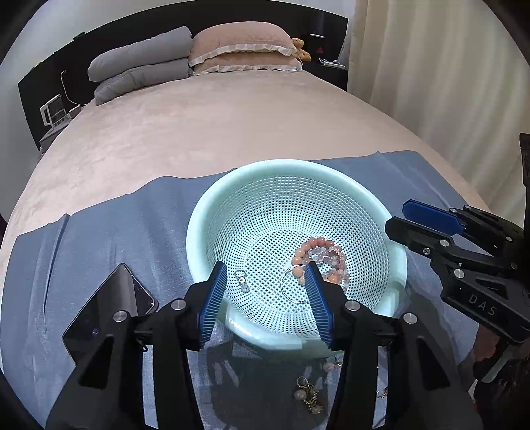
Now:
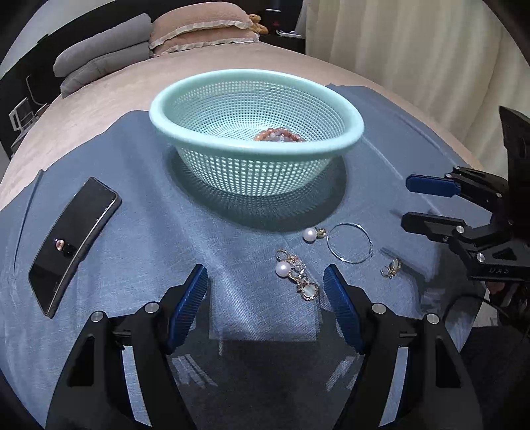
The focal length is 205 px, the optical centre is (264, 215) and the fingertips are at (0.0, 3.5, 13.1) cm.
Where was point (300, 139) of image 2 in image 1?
[341, 256]
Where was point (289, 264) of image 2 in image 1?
[306, 391]
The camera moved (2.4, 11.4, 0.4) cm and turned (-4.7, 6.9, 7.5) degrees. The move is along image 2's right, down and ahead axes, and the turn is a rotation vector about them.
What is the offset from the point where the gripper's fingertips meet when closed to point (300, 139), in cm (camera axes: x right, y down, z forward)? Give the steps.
In image 1: (341, 256)
Lens distortion: too large to triangulate
Depth by eye ≈ 24.8 cm
Right of the camera ≈ 4.6 cm
Down from the camera ≈ -9.7 cm
Offset = (right, down, depth) − fingertips = (4.6, -9.7, 24.8) − (0.0, 3.5, 13.1) = (4.6, -13.2, 11.7) cm
Between the fingers? no
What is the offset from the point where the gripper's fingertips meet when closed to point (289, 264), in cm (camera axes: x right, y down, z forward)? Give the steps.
In image 1: (306, 391)
Lens distortion: too large to triangulate
Depth by eye ≈ 15.4 cm
Right of the camera ≈ 2.0 cm
Down from the camera ≈ 3.8 cm
Offset = (right, down, depth) − fingertips = (2.0, 3.8, 15.4) − (0.0, 3.5, 13.1) = (2.0, 0.3, 2.3) cm
Between the fingers? no
